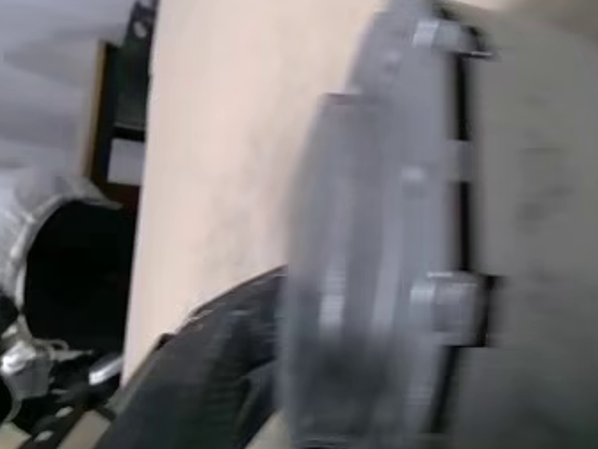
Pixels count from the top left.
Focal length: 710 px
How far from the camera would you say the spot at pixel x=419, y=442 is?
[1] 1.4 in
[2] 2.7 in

2

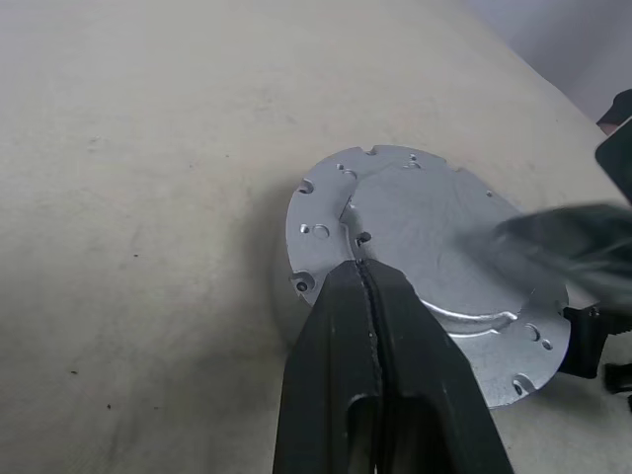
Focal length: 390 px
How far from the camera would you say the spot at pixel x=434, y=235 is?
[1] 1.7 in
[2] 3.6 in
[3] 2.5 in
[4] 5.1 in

4

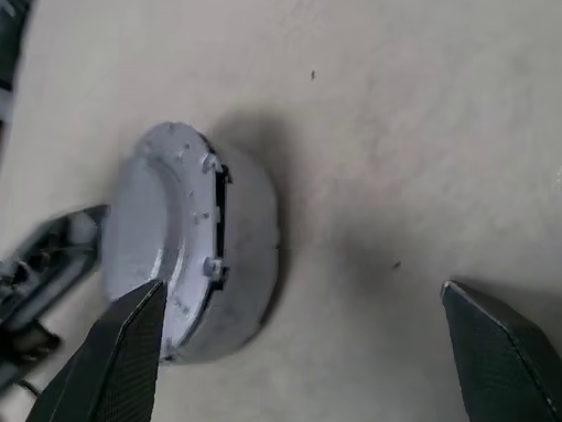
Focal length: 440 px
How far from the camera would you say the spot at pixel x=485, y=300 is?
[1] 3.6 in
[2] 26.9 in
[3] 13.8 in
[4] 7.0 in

1

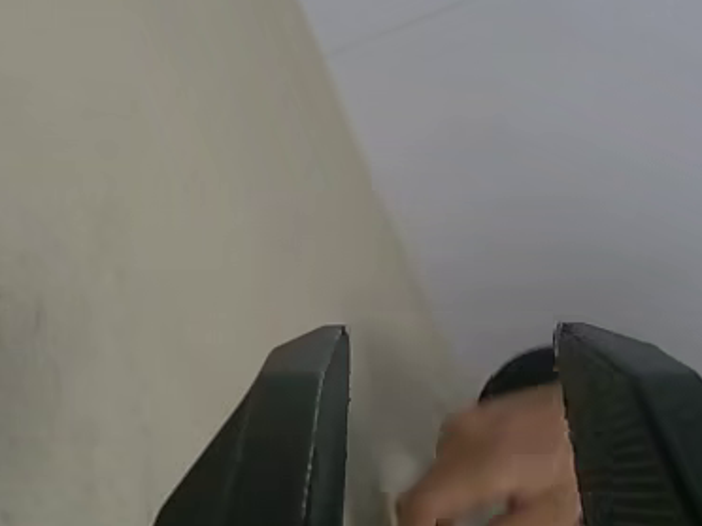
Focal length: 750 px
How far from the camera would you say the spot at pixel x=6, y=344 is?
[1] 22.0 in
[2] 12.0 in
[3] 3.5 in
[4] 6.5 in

4

